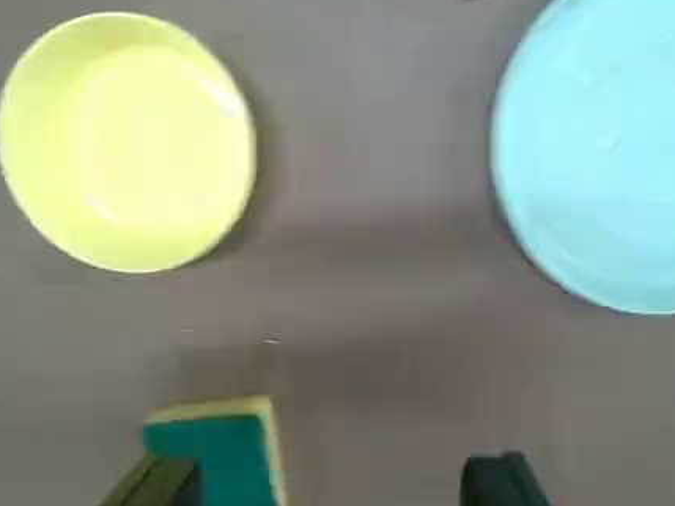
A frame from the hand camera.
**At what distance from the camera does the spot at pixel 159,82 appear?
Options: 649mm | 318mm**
318mm

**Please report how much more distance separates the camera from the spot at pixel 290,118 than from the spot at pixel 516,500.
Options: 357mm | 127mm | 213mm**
213mm

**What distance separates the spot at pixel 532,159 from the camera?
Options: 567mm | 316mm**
316mm

